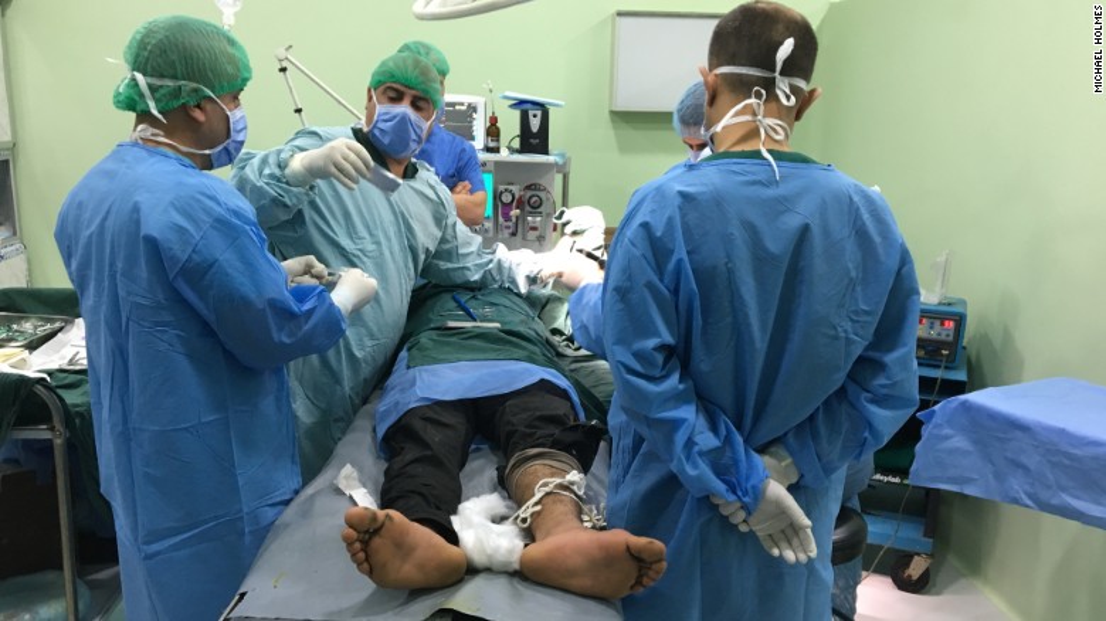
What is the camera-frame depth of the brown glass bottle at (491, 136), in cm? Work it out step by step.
Opposite edges: (494, 114), (492, 153)
Real size across the line of sight ≈ 17.1 cm
Size in the image = √((494 - 492)² + (153 - 114)²) = 39 px
Focal length ≈ 810 px
Distance = focal length · real size / size in the image = 810 · 17.1 / 39 = 355.2 cm
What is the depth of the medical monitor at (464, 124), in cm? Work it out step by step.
Opposite edges: (477, 95), (477, 150)
Real size across the line of sight ≈ 24.2 cm
Size in the image = 150 - 95 = 55 px
Distance = focal length · real size / size in the image = 810 · 24.2 / 55 = 356.4 cm
